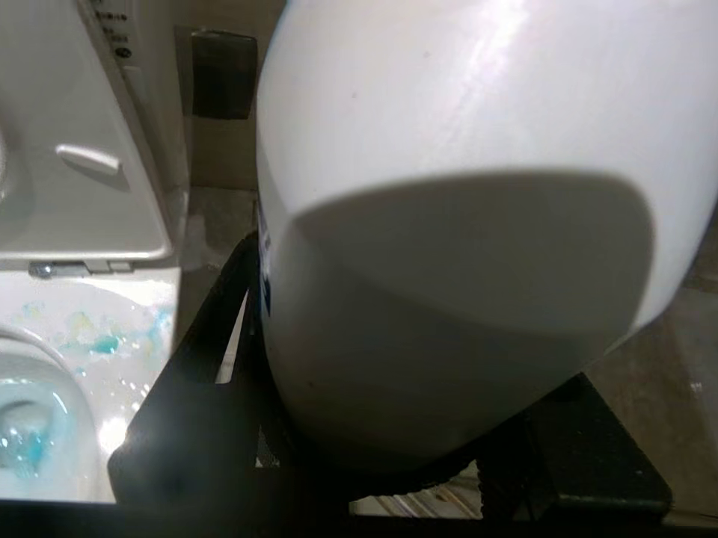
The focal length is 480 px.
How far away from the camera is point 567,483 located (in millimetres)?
69

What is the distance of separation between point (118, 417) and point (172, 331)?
0.313 feet

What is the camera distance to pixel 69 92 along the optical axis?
26.5cm

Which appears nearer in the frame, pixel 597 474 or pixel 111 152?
pixel 597 474

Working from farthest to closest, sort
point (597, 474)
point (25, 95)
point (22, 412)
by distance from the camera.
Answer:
point (22, 412)
point (25, 95)
point (597, 474)

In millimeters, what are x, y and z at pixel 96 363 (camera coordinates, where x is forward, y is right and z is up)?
(450, -258, -93)

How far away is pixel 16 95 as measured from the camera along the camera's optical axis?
25.7 cm

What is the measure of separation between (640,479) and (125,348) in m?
0.48

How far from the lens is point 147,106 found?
0.994 ft

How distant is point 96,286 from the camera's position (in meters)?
0.47

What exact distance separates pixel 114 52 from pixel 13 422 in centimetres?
54.7

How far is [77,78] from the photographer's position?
0.26m

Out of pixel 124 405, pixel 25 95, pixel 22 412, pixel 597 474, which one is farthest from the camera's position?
pixel 22 412

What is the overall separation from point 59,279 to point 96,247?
0.248 feet

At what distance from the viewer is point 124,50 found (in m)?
0.26

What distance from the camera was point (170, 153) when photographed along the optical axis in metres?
0.38

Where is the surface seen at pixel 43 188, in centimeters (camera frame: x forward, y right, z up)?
(33.6, -23.5, 6.0)

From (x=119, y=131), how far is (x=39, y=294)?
0.830ft

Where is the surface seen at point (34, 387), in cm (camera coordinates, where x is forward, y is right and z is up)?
(56.2, -40.4, -14.8)

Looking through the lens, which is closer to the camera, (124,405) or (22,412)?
(124,405)

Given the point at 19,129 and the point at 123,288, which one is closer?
the point at 19,129

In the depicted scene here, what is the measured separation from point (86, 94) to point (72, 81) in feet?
0.04

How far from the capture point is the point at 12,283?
0.45 metres
